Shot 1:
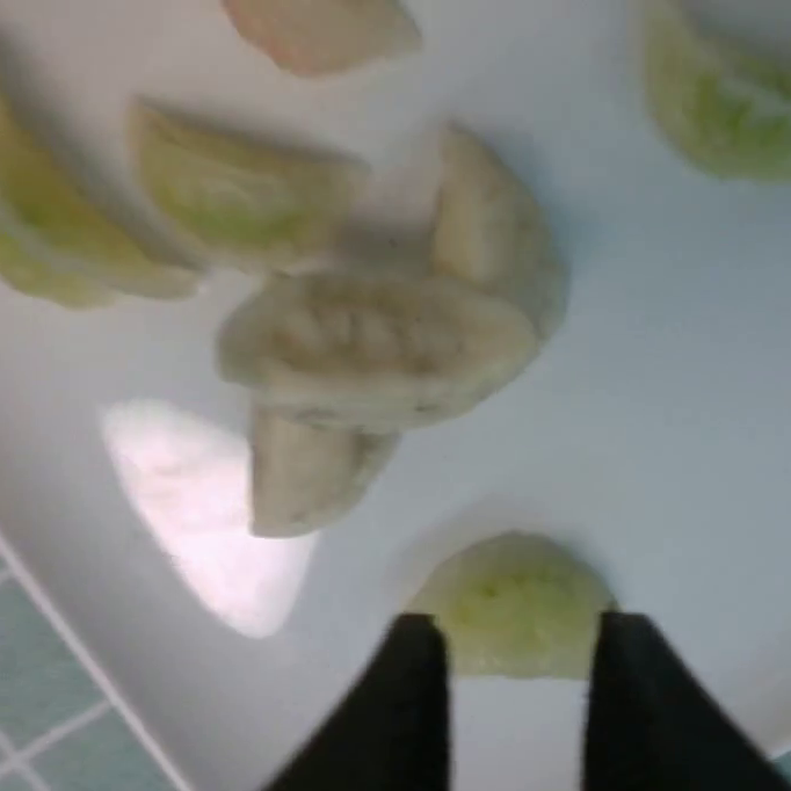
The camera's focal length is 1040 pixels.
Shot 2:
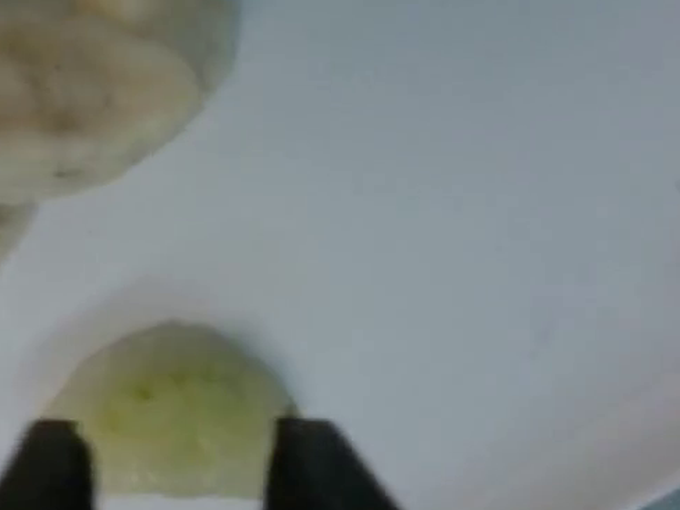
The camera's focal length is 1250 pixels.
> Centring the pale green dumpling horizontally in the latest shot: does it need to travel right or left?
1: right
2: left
1
